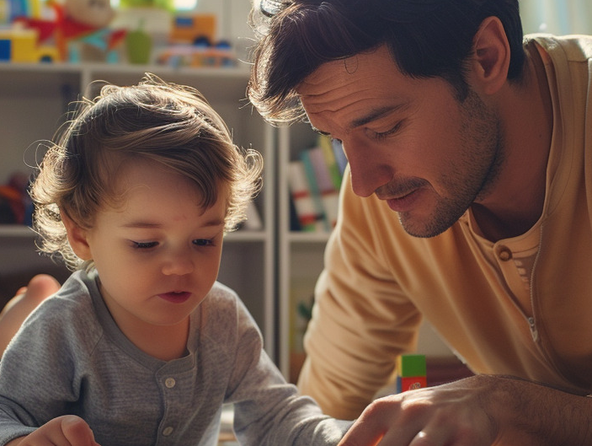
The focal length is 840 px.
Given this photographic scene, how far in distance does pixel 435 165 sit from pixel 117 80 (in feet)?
5.96

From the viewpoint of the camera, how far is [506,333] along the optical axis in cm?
148

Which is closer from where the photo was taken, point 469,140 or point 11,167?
point 469,140

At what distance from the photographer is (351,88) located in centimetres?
122

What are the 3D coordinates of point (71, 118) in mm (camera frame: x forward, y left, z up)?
(2927, 775, 358)

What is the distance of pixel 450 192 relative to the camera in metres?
1.29

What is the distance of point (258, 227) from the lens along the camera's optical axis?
2783mm

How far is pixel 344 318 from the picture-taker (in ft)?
5.67

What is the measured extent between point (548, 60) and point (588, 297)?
0.37 metres

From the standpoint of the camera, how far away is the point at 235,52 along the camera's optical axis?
3.11m

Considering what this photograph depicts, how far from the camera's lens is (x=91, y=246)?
132cm

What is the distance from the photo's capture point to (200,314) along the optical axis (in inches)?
54.7

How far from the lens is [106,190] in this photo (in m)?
1.27

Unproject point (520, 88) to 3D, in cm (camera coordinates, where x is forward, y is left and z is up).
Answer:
(135, -35, 21)

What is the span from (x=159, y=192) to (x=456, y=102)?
1.51ft

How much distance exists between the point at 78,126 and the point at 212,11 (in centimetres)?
193

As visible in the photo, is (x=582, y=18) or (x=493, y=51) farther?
(x=582, y=18)

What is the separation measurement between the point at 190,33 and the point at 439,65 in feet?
6.41

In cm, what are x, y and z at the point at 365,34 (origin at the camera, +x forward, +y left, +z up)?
(123, -10, 27)

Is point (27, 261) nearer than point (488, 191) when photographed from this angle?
No

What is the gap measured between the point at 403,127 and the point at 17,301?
0.94 m
